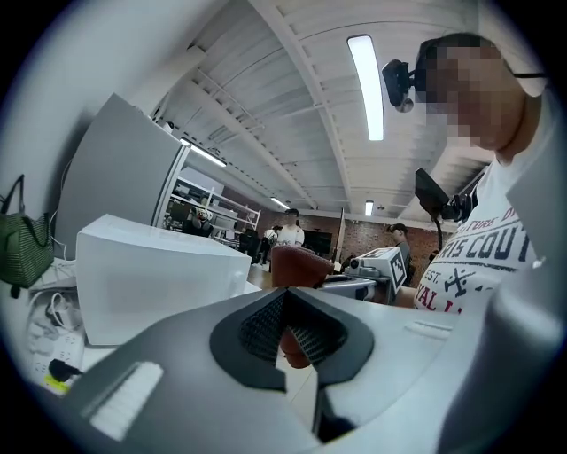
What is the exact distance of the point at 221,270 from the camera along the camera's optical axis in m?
0.35

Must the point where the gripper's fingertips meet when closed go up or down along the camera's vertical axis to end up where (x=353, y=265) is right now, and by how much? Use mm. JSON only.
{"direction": "down", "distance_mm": 27}

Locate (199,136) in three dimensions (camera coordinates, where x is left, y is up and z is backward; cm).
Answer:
(197.4, 208.4, -247.6)

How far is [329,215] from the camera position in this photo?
14.823 feet

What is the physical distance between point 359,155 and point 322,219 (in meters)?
2.65

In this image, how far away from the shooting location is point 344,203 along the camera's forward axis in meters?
4.16

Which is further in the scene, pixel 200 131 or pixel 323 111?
pixel 200 131

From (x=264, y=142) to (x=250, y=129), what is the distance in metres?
0.47

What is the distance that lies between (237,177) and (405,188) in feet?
15.52

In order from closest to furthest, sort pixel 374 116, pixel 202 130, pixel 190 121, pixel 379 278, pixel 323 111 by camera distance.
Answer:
1. pixel 379 278
2. pixel 374 116
3. pixel 323 111
4. pixel 190 121
5. pixel 202 130

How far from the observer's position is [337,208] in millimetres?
4278

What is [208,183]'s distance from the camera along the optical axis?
163.54 inches

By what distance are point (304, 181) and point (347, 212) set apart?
2.04 m

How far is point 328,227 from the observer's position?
4399 millimetres

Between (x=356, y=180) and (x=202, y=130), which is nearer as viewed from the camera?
(x=202, y=130)

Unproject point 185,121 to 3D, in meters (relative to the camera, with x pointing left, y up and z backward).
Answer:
(2.075, 2.176, -2.005)

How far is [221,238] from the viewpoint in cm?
340.6

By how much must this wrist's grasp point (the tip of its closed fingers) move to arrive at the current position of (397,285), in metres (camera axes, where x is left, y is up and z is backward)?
(-0.181, -0.047, -0.063)

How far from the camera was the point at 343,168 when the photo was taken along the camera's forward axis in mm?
2403

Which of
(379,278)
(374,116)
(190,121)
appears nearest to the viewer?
(379,278)

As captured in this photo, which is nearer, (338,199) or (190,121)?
(190,121)

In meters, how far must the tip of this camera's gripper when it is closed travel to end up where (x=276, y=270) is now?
0.07

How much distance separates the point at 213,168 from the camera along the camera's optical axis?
361.0cm

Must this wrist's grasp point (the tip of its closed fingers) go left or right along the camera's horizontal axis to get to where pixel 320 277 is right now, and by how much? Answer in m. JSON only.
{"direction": "right", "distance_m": 0.039}

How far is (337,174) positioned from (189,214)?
318.1 cm

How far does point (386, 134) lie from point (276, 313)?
251.0cm

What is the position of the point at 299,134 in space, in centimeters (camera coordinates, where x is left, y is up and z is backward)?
(-27.2, 159.1, -206.9)
